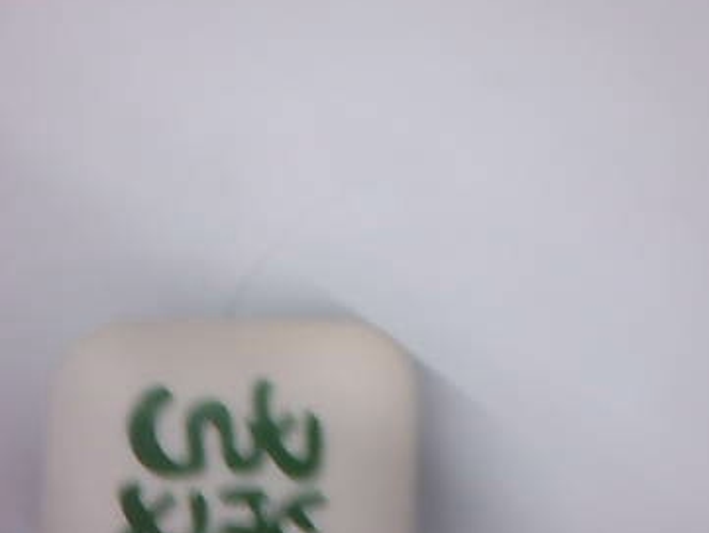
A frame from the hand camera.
point column 643, row 8 observed depth:
12 inches
point column 30, row 142 distance from point column 548, row 40:
7 inches
point column 417, row 502 / point column 643, row 8 distance:
8 inches
lens-to-point column 417, row 502 distance:
12 inches
